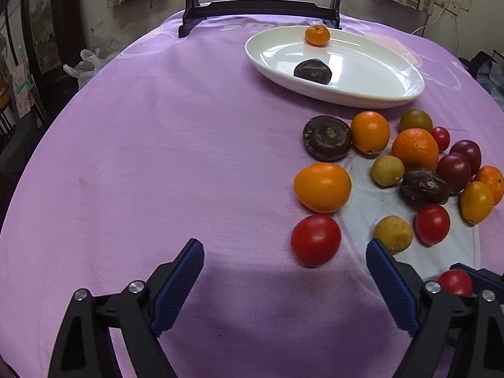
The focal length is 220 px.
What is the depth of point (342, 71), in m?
0.281
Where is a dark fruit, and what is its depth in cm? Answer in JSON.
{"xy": [326, 134], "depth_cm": 17.9}
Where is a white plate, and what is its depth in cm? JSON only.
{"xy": [370, 76], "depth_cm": 28.2}
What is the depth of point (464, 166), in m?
0.156
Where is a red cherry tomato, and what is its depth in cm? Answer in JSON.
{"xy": [316, 237], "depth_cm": 12.0}
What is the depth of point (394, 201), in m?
0.167
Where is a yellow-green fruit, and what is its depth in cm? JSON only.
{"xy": [394, 232], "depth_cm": 12.7}
